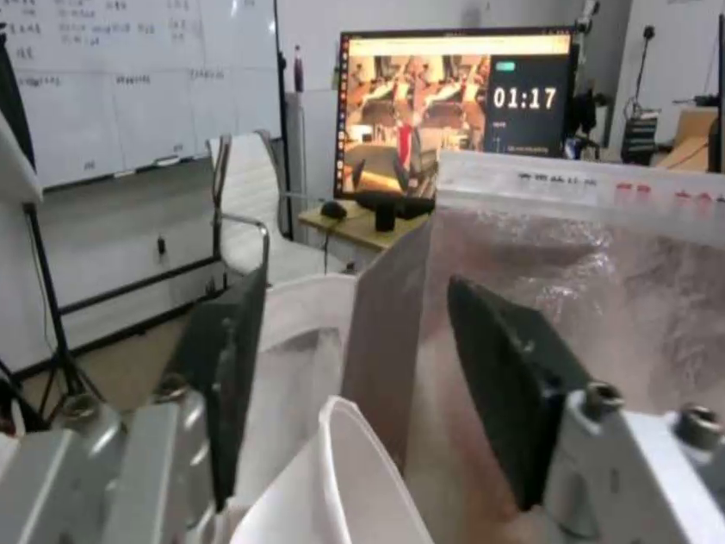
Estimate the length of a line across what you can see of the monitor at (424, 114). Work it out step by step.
Actual size ≈ 63.2 cm
Edges: (337, 116), (566, 111)
Apparent size = √((566 - 337)² + (116 - 111)²) = 229 px
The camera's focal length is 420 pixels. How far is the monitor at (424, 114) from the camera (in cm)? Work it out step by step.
Distance from the camera = focal length × actual size / apparent size = 420 × 63.2 / 229 = 115.9 cm
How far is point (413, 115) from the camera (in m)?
1.227
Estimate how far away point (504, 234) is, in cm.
34.1
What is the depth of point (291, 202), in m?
3.248
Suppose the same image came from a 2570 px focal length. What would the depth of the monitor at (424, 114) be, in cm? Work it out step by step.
Distance from the camera = focal length × actual size / apparent size = 2570 × 63.2 / 229 = 709.3 cm
